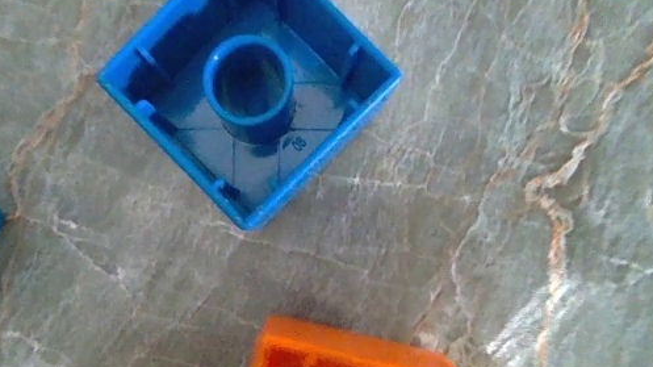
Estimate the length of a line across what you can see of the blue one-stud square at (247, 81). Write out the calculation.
Real span: about 3.1 cm
Endpoints: (172, 157), (329, 0)
Span in pixels = sqrt((329 - 172)^2 + (157 - 0)^2) = 222 px
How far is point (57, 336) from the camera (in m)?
0.100
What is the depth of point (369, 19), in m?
0.096
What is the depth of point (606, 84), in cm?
9.4
